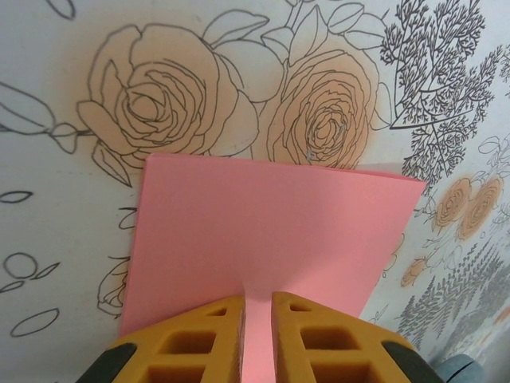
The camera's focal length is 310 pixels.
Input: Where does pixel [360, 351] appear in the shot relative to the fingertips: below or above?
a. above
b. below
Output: b.
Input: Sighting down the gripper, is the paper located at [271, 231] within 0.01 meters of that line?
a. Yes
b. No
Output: b.
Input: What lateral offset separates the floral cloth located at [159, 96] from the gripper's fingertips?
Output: left by 1.8 centimeters
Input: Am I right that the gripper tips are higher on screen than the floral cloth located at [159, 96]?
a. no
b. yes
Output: a.
